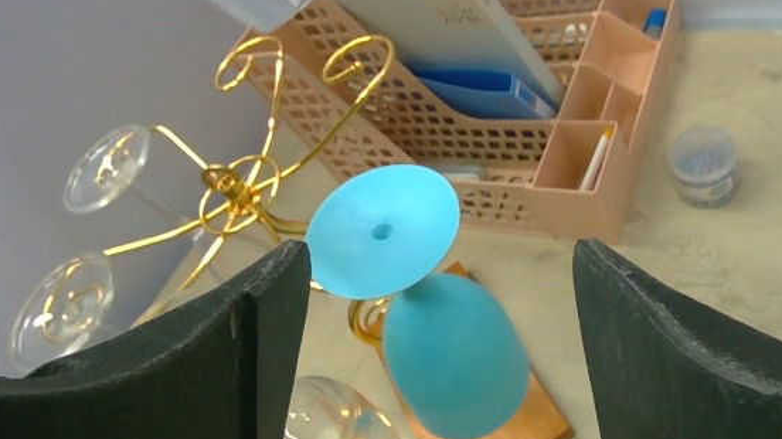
The small jar width, in centimetres? Round it.

Somewhere near 6 centimetres.

Not the pixel distance, the real one: how far is the small jar near (701, 163) from the peach perforated organizer near (517, 129), in centimetres? Round it.

Somewhere around 18 centimetres.

